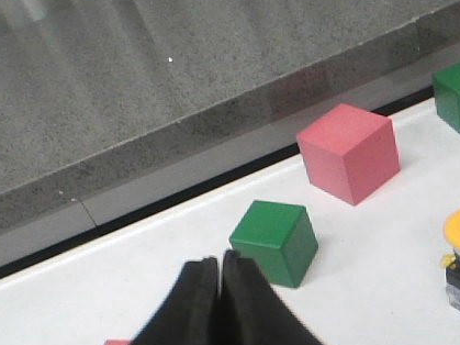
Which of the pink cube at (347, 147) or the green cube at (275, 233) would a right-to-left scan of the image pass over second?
the green cube
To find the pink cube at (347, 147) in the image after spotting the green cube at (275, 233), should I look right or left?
right
